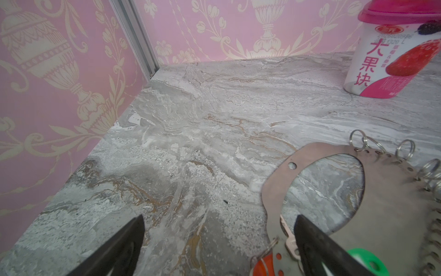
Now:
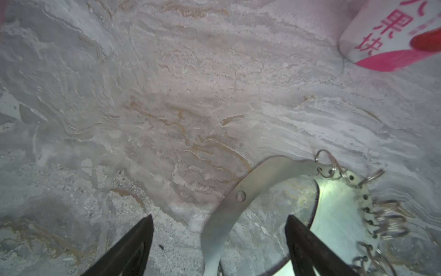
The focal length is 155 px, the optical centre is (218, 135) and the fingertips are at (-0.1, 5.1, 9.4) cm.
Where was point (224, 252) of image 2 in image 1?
[284, 210]
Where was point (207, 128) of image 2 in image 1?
[259, 128]
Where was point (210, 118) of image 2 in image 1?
[261, 123]
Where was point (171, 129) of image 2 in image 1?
[234, 128]
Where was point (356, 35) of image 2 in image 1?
[352, 77]
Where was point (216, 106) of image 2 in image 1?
[264, 117]
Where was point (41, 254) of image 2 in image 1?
[127, 201]
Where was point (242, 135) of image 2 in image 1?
[286, 131]
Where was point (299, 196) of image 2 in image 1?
[345, 169]
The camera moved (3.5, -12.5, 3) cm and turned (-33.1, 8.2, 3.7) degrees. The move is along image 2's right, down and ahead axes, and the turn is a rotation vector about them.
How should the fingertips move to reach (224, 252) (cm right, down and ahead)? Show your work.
In image 1: (284, 210)
Lens distortion: small
Corrected for the turn = (284, 210) rotated by (33.1, -8.2, -3.7) degrees = (256, 111)
Parallax in y = 111 - 252 = -141 px
Pixels from centre = 111 - 135 = -24 px
Depth = (focal length * move down - pixels from centre * move ahead) / parallax = (155 * (-12.5) - (-24) * 3) / (-141) = (-1937.5 - (-72)) / (-141) = -1865.5 / (-141) = 13.2 cm
Right of the camera: about 0.5 cm
Down from the camera: about 9.3 cm
Offset = (right, down, depth) - fingertips = (0.5, 9.3, 13.2) - (-0.1, 5.1, 9.4) = (0.6, 4.2, 3.8) cm
Between the fingers? no
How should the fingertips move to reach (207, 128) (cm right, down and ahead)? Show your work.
In image 1: (259, 128)
Lens distortion: small
Corrected for the turn = (259, 128) rotated by (33.1, -8.2, -3.7) degrees = (238, 23)
Parallax in y = 23 - 128 = -105 px
Pixels from centre = 23 - 135 = -112 px
Depth = (focal length * move down - pixels from centre * move ahead) / parallax = (155 * (-12.5) - (-112) * 3) / (-105) = (-1937.5 - (-336)) / (-105) = -1601.5 / (-105) = 15.3 cm
Right of the camera = (x - centre x) * depth / focal length = (207 - 218) * 15.3 / 155 = -1.1 cm
Down from the camera = (y - centre y) * depth / focal length = (128 - 135) * 15.3 / 155 = -0.7 cm
Offset = (right, down, depth) - fingertips = (-1.1, -0.7, 15.3) - (-0.1, 5.1, 9.4) = (-1.0, -5.8, 5.9) cm
Between the fingers? no
